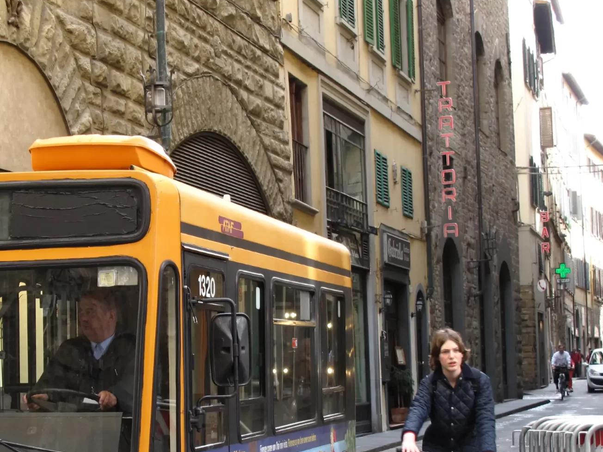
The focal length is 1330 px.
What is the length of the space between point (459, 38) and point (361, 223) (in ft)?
40.3

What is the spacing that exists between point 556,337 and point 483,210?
77.8 ft

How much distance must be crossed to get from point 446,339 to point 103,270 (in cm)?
273

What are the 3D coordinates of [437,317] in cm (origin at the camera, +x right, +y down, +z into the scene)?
(313, 212, 3101)

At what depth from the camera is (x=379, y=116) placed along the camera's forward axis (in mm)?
27535

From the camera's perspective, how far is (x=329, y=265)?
33.8 feet

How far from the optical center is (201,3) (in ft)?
56.5

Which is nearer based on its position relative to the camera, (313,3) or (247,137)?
(247,137)

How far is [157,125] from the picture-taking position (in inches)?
576

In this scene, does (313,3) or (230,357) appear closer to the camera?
(230,357)

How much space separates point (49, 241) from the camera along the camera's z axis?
649 centimetres

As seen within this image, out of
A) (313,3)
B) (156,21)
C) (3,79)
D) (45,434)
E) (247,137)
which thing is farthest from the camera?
(313,3)

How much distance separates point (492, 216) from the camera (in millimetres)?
39178

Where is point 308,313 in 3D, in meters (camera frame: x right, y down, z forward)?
(0.05, 0.62, 9.44)

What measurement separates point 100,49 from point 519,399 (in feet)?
94.0

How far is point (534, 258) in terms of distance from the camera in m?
47.6

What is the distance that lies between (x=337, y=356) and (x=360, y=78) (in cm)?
1627

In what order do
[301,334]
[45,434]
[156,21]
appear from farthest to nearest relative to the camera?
[156,21], [301,334], [45,434]

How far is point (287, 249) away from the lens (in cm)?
891

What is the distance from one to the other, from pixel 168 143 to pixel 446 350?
23.7ft

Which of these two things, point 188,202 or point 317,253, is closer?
point 188,202

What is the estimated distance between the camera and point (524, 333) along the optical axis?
149 feet

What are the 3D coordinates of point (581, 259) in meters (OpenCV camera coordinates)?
(15.15, 1.84, 73.89)
